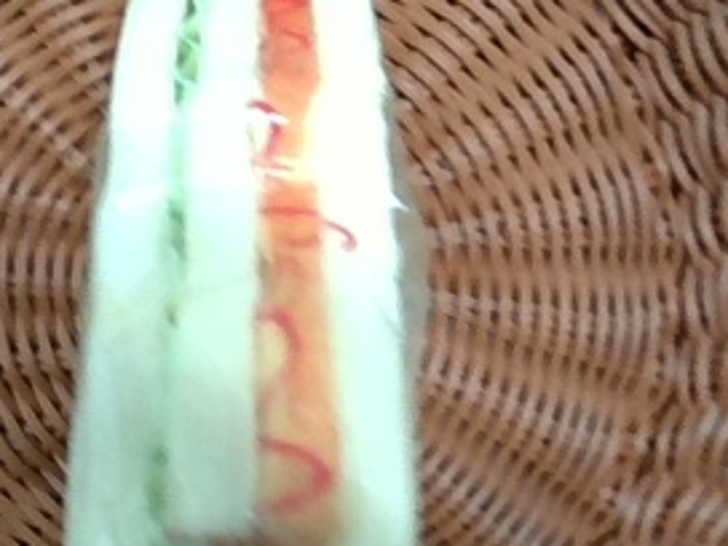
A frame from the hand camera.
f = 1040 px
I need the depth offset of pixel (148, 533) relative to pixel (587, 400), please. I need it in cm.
-11.7 centimetres.
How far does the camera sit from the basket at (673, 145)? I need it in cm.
25.4 centimetres.
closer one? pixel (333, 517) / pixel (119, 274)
Pixel (333, 517).
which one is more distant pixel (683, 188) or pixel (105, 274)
Pixel (683, 188).
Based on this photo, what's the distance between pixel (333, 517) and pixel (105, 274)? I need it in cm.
5.5 centimetres.
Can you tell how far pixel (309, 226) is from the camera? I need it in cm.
16.8 centimetres.
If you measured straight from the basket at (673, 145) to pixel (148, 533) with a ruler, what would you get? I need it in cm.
16.6 centimetres.
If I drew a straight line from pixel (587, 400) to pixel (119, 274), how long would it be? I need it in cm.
13.3 centimetres.
